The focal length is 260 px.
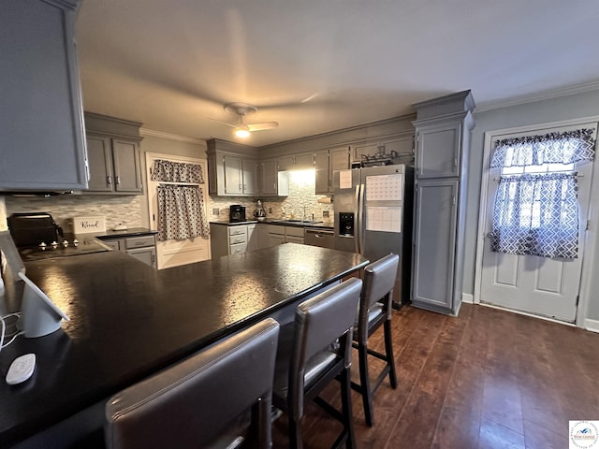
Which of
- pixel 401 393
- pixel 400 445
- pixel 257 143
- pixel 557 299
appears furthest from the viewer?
pixel 257 143

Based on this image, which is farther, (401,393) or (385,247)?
(385,247)

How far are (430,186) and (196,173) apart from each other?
365 centimetres

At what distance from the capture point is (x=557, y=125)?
262cm

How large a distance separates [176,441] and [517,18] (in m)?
2.50

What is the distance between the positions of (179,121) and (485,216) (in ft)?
13.2

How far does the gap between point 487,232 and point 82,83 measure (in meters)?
4.46

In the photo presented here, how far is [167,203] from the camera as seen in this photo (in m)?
4.13

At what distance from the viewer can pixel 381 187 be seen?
3.06 metres

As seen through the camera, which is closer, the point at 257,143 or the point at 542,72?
the point at 542,72

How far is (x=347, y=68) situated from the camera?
2107 millimetres

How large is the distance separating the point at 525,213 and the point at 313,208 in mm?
2916

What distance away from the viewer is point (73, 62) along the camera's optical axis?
110cm

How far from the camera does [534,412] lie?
5.24ft

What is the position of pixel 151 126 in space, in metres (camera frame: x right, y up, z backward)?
(-2.13, 1.40, -3.71)

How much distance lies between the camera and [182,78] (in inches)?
88.1

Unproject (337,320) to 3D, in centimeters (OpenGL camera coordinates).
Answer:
(15, -38, -102)

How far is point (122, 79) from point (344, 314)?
2677 mm

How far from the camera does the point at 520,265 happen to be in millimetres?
2918

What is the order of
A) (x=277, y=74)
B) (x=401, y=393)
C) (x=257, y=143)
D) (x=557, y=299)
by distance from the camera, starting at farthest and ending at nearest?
(x=257, y=143) → (x=557, y=299) → (x=277, y=74) → (x=401, y=393)

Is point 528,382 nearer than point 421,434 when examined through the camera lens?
No

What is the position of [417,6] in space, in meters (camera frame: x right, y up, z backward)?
(0.66, 1.22, -1.44)

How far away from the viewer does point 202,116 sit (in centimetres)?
321
